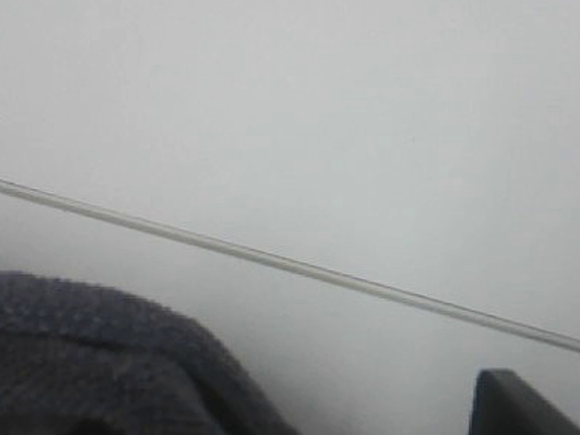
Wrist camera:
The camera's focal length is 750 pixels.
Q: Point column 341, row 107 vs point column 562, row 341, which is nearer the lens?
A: Point column 562, row 341
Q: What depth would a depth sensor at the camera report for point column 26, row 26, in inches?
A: ~10.2 inches
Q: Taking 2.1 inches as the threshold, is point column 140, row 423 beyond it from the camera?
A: Yes
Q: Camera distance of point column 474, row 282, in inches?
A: ~8.0 inches
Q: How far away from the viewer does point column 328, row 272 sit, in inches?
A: ~8.2 inches
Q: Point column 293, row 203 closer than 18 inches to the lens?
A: Yes
